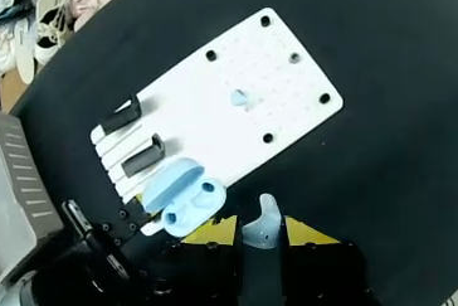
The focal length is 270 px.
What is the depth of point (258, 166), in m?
0.305
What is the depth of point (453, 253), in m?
0.282
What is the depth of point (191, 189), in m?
0.163
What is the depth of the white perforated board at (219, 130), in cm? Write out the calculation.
Physical size ≈ 15.8 cm
Edge pixels: (175, 66), (248, 172)
Size in pixels = √((248 - 175)² + (172 - 66)²) = 129 px
Depth = focal length × physical size / size in pixels = 270 × 15.8 / 129 = 33.1 cm
